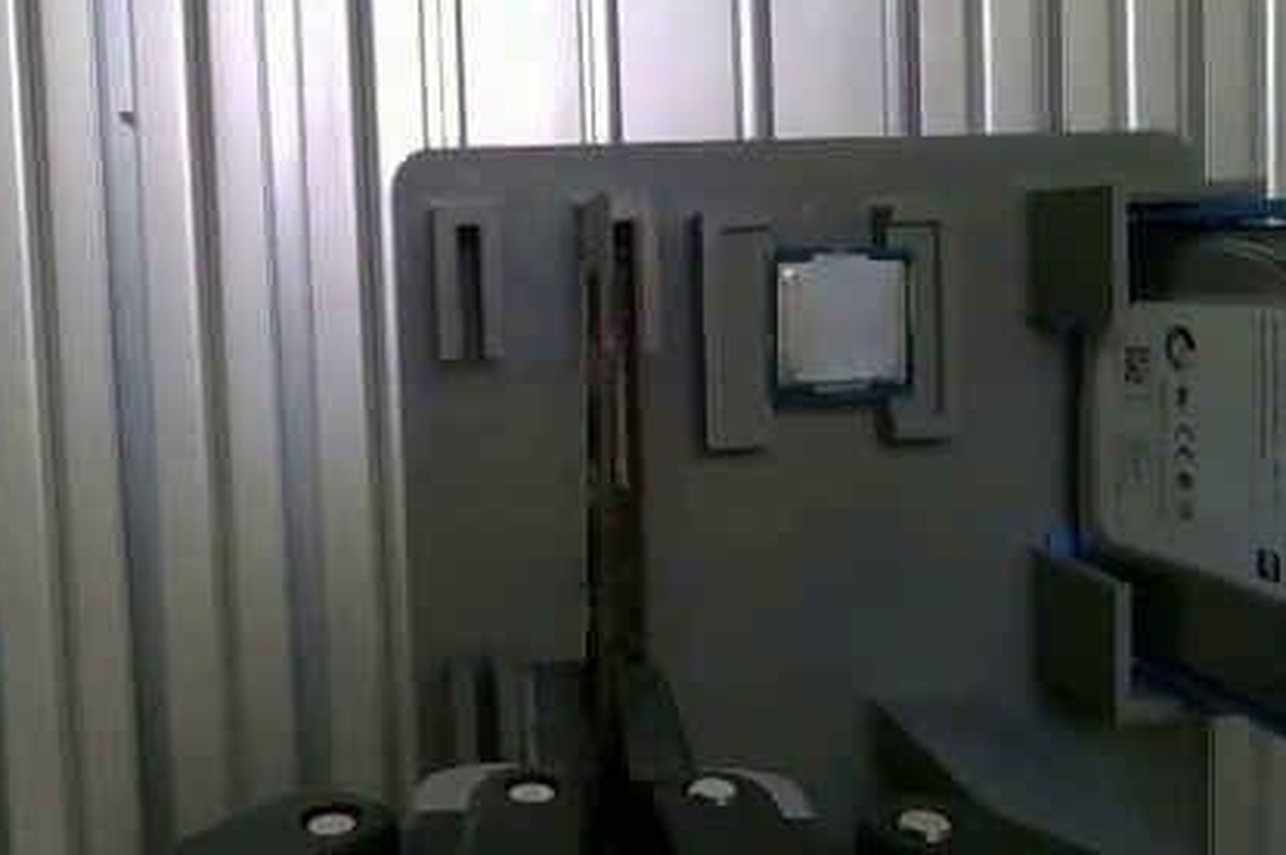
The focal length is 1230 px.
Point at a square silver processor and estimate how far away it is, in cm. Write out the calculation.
Location: (847, 302)
Endpoints: (842, 252), (842, 388)
Span in the image = 388 - 252 = 136 px
Actual span ≈ 3.3 cm
Depth = focal length · actual span / span in the image = 1230 · 3.3 / 136 = 29.8 cm
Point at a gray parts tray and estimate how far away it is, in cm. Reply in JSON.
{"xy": [838, 549], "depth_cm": 30.8}
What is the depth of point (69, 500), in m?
0.30
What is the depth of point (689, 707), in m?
0.31
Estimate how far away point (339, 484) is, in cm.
30.3
